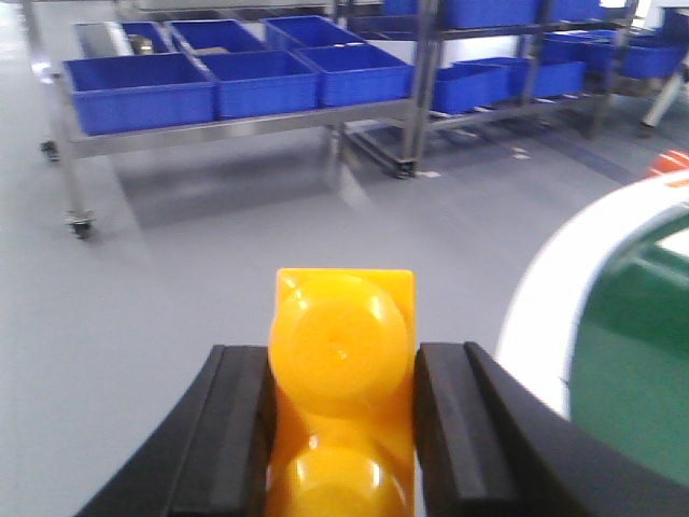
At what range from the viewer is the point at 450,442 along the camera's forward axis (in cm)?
8.6

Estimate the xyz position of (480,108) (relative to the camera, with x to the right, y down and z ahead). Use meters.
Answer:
(0.713, -0.691, 2.765)

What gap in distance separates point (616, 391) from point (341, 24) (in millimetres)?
2671

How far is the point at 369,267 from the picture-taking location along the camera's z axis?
6.457ft

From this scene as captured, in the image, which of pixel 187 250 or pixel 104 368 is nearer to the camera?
pixel 104 368

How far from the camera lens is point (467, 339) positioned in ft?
5.195

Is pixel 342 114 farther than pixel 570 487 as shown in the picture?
Yes

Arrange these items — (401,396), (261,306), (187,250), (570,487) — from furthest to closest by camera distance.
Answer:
(187,250) > (261,306) > (401,396) > (570,487)

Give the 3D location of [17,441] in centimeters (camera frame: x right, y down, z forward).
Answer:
(-77.7, 47.7, 128.5)

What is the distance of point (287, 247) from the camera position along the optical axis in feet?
6.664

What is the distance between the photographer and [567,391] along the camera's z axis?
48.9cm

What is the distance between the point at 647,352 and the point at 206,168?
7.343 feet

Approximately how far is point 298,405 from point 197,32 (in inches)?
105.88

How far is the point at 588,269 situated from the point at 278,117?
1.657 metres

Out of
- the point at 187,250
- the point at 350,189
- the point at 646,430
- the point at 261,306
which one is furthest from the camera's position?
the point at 350,189

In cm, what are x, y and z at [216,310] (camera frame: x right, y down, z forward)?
(-40.1, 22.0, 170.3)

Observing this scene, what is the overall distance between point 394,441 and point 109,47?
2462mm

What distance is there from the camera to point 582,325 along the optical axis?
0.586 meters

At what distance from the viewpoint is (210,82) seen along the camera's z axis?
75.52 inches

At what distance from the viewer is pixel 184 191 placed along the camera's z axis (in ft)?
7.668

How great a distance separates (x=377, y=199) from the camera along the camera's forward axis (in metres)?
2.406

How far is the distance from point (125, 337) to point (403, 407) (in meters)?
1.632

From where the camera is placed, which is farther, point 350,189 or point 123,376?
point 350,189
